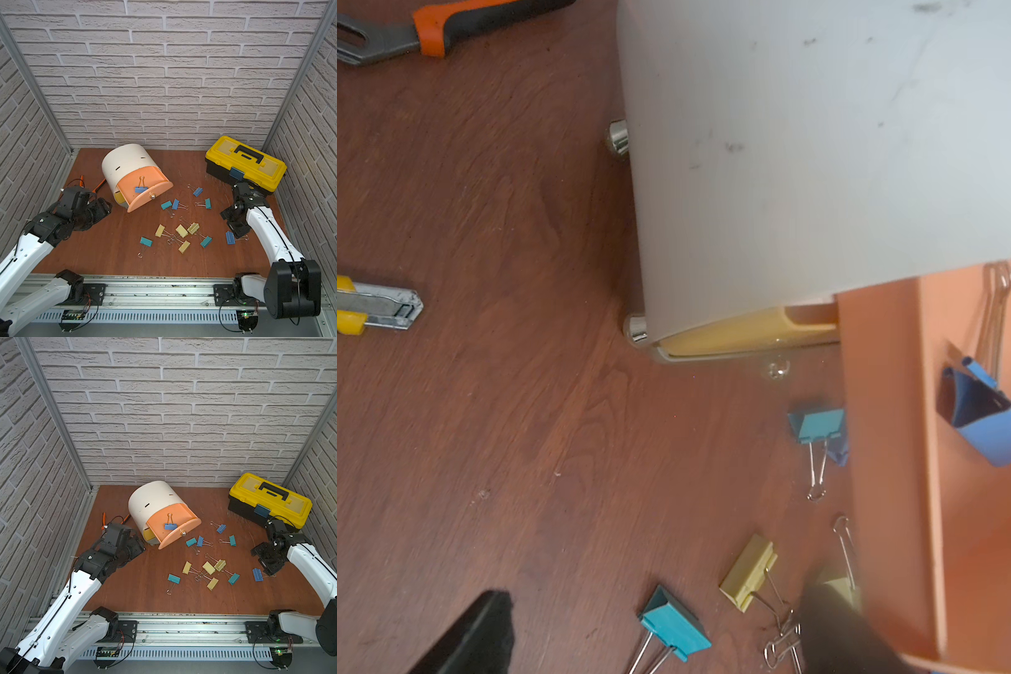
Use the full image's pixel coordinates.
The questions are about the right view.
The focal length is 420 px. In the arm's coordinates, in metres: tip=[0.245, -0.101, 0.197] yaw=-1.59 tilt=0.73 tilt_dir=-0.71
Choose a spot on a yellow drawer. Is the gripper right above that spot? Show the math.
Yellow drawer: pixel (744, 332)
Going straight down, the gripper lands at: (510, 471)
Offset right in the image ≈ 0.052 m
Offset up in the image ≈ 0.064 m
Image right, in the arm's axes = (cos(yaw), sin(yaw)) = (cos(-1.59), sin(-1.59)) = (-0.019, -1.000)
Image up, in the arm's axes = (-sin(yaw), cos(yaw)) = (1.000, -0.019)
Move = offset right × image right + offset up × image up = 0.052 × (-0.019, -1.000) + 0.064 × (1.000, -0.019) = (0.063, -0.053) m
Goal = tip + move = (0.245, -0.101) + (0.063, -0.053) = (0.308, -0.154) m
Length of the move = √(0.063² + (-0.053)²) = 0.082 m
Lined up (within 0.02 m)? 0.082 ≥ 0.02, so no
